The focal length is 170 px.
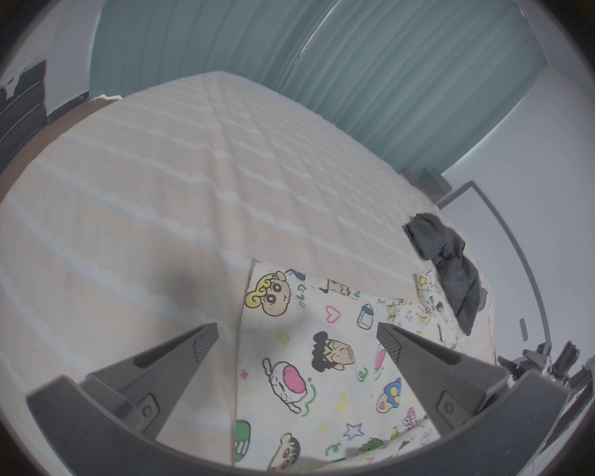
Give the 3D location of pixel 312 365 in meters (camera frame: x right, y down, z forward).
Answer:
(0.015, 0.129, 0.145)

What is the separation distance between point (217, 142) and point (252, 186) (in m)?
0.120

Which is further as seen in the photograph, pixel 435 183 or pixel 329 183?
pixel 435 183

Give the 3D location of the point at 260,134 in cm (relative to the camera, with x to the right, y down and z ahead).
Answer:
(-8.6, -24.2, 35.5)

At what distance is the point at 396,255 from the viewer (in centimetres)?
37.2

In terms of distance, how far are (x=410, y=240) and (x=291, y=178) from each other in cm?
41.7

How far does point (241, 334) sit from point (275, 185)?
225 millimetres

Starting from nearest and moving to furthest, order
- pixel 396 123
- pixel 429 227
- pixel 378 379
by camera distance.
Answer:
pixel 378 379 < pixel 429 227 < pixel 396 123

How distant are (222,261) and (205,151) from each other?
0.637 feet

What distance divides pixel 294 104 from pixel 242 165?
0.732 metres

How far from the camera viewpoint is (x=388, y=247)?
369mm

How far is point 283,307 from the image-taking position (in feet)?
0.530

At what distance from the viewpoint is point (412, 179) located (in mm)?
1405

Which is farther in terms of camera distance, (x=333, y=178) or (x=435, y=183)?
(x=435, y=183)

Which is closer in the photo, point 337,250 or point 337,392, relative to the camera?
point 337,392

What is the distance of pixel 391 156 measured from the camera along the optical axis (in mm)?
1305

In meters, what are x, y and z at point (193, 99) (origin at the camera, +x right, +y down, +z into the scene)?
(-0.269, -0.362, 0.321)

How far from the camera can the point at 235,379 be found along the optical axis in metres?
0.111

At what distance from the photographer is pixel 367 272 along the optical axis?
277 millimetres

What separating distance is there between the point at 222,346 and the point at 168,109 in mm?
454

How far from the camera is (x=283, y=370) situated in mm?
132

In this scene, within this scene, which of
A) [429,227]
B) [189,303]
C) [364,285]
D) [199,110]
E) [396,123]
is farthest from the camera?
[396,123]

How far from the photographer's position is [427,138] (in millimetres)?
1112
